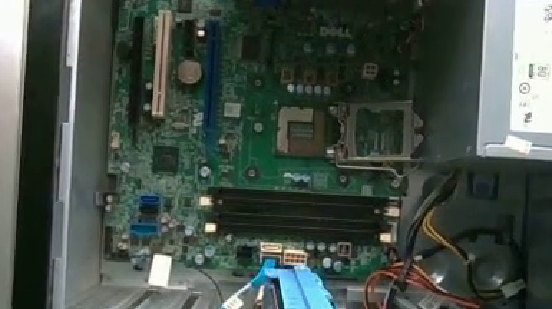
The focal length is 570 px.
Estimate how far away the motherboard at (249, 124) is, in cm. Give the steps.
Real size ≈ 25.0 cm
Edge pixels: (110, 115), (418, 135)
Size in the image = √((418 - 110)² + (135 - 115)²) = 309 px
Distance = focal length · real size / size in the image = 570 · 25.0 / 309 = 46.1 cm
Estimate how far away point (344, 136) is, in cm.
46.5
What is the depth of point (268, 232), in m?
0.468
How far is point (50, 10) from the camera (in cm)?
31.4
